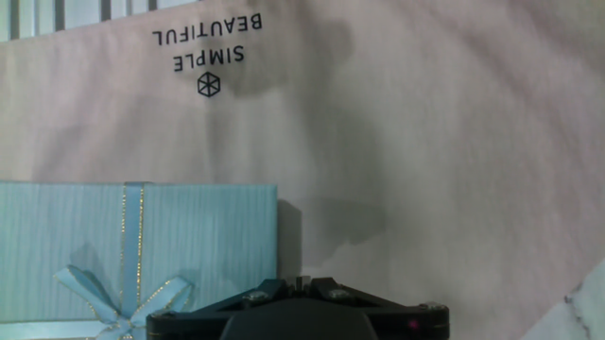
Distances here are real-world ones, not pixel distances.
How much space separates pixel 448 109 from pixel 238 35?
0.157 meters

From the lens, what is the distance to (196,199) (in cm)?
24.2

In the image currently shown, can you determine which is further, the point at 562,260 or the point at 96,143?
the point at 96,143

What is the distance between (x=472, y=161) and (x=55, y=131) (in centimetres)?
30.4

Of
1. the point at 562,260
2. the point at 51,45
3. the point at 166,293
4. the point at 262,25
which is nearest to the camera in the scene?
the point at 166,293

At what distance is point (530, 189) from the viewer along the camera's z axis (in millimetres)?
272

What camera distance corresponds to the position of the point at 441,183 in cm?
28.1

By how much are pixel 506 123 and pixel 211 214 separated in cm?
19.5

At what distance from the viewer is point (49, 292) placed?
0.758 ft

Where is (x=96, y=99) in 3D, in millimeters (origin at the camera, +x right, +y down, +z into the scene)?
(-157, -50, 324)

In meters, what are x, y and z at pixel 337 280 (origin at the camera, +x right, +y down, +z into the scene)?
(0.022, 0.076, 0.286)

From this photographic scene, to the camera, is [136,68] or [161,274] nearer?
[161,274]

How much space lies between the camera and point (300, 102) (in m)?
0.300

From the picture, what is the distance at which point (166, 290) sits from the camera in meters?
0.233

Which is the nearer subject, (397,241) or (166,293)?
(166,293)

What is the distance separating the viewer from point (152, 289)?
0.234 metres

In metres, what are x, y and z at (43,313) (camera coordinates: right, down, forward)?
(-0.141, 0.079, 0.230)

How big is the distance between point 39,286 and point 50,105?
0.158 metres

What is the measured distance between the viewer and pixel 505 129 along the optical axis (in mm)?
278

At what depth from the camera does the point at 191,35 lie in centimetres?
31.7

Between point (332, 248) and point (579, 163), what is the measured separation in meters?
0.165

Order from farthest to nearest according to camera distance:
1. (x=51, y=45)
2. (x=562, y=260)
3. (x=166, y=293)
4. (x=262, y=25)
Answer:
(x=51, y=45)
(x=262, y=25)
(x=562, y=260)
(x=166, y=293)

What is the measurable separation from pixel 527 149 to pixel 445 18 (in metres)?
0.102
